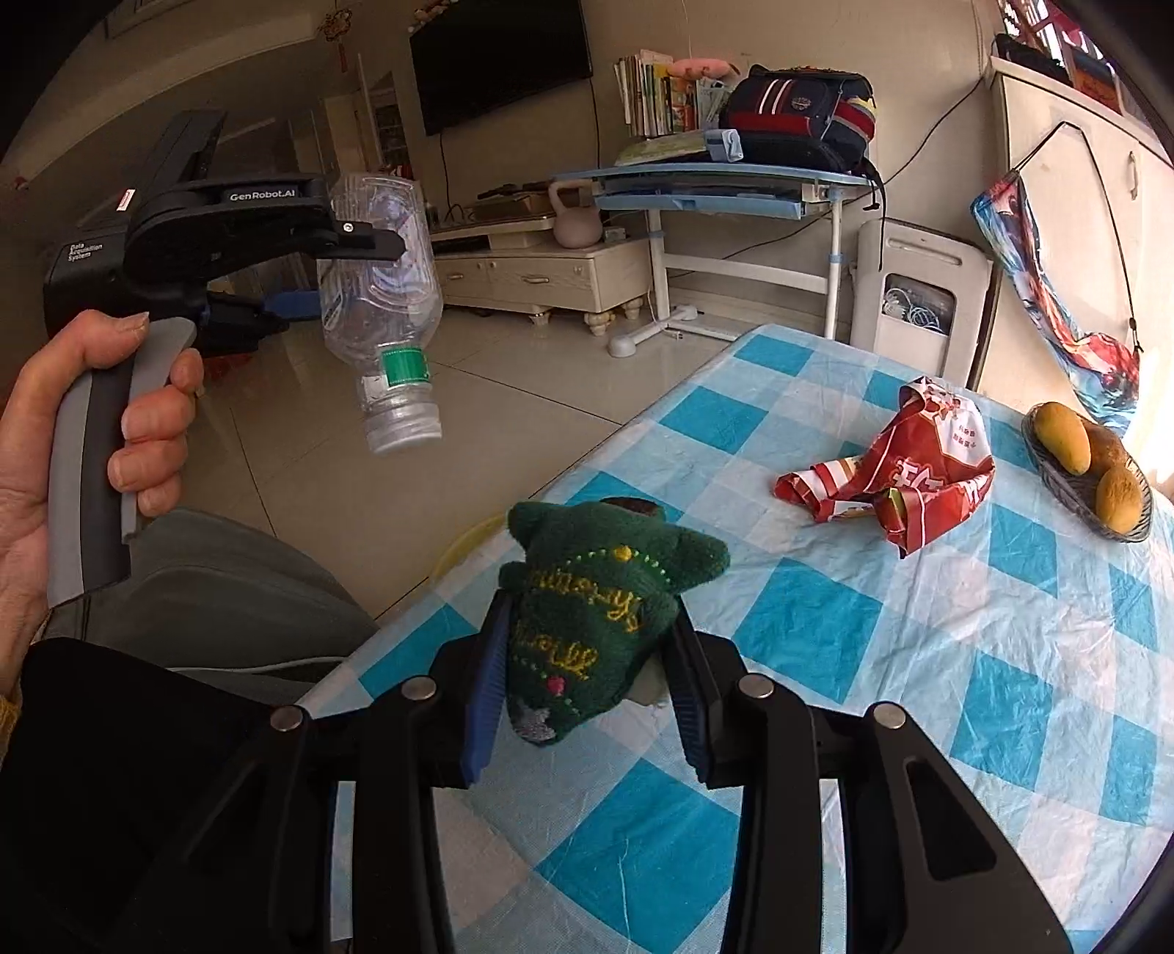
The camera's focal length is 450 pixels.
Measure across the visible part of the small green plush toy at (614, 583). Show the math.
True span ≈ 4.8 cm
Edge pixels: (613, 707), (615, 505)
Span in pixels = sqrt((615 - 613)^2 + (707 - 505)^2) = 202 px
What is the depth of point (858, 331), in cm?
99.1
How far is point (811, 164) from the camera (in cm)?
65.0
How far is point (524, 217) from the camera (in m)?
1.386
